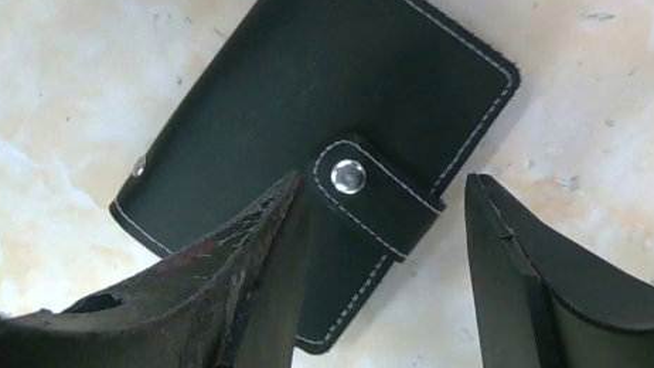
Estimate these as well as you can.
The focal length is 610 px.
Say whether the arm needs to shift left or right to align with the black card holder at pixel (354, 92). left
How much reach is still needed along the approach axis to get level with the black card holder at pixel (354, 92)? 36 millimetres
